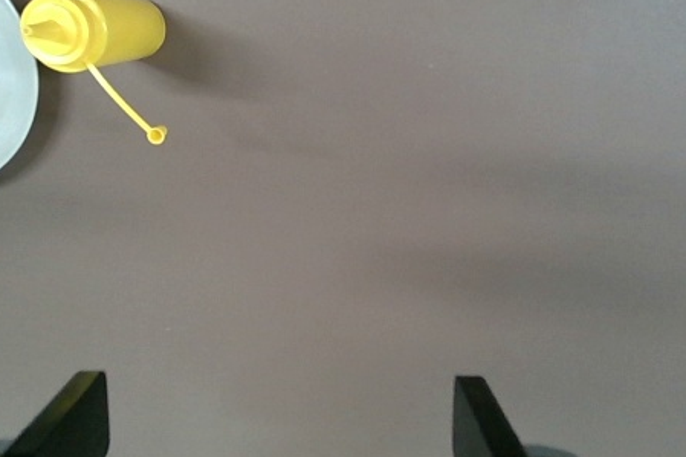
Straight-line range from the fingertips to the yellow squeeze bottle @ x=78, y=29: 24.4 centimetres.
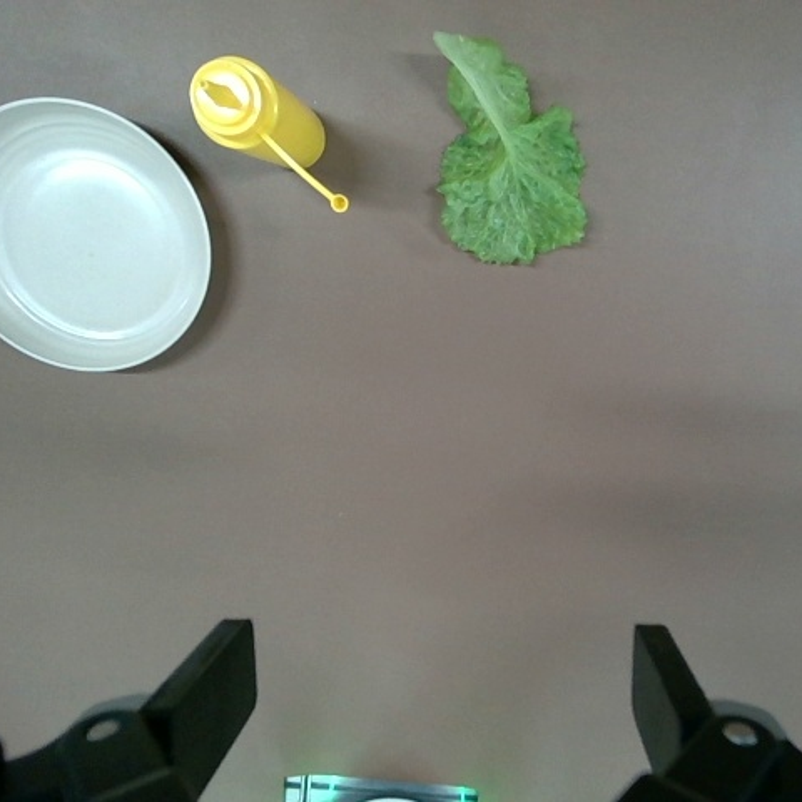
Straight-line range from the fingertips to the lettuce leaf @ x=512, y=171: 39.3 centimetres.
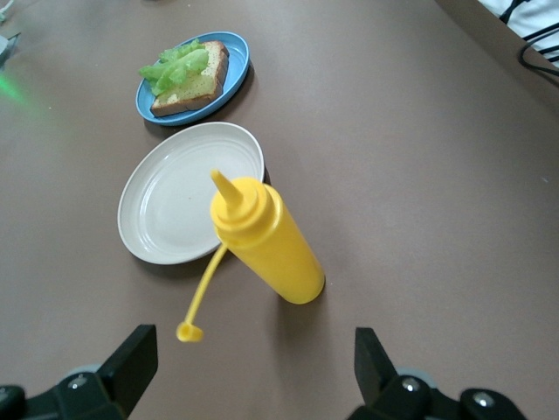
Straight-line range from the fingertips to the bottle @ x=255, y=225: 6.2 centimetres.
